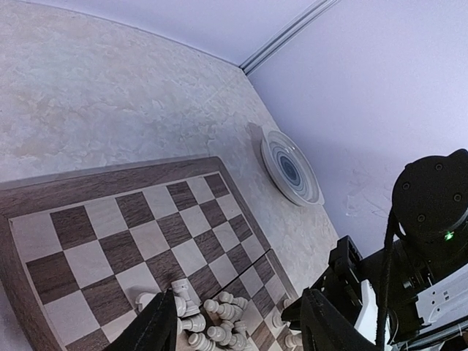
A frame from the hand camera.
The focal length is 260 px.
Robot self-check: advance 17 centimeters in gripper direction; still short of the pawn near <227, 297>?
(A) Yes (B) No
(B) No
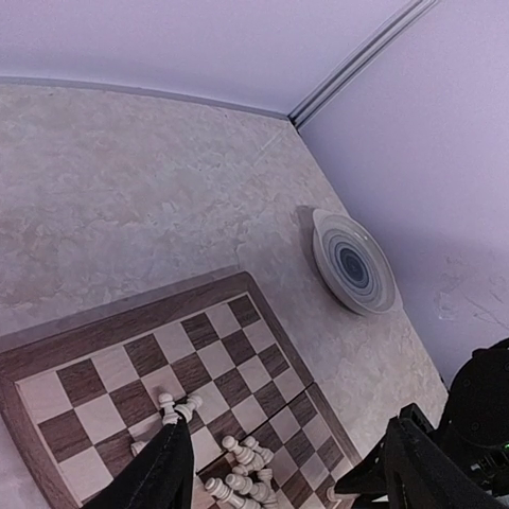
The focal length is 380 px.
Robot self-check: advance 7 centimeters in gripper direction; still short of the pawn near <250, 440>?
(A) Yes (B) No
(A) Yes
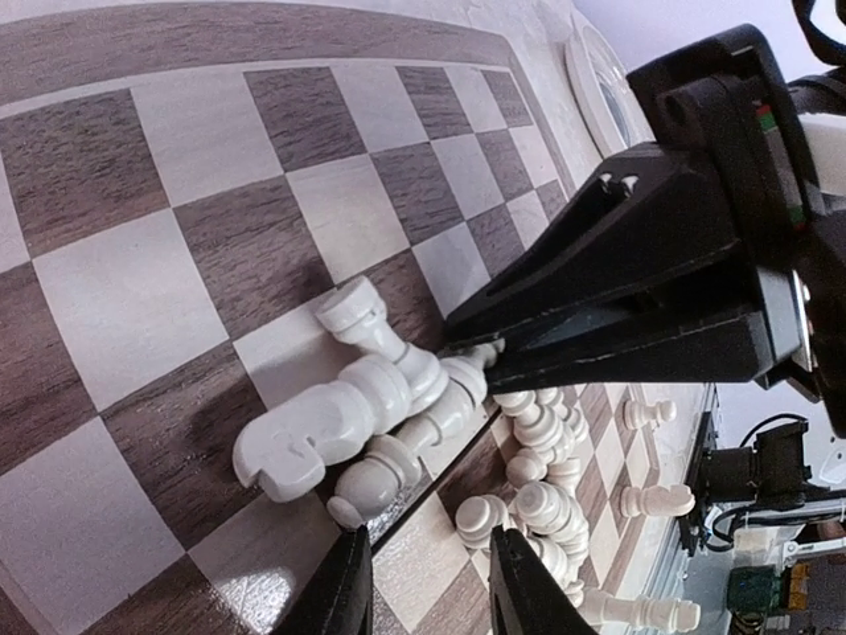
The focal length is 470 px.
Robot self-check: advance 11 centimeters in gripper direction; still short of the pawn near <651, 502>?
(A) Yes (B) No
(B) No
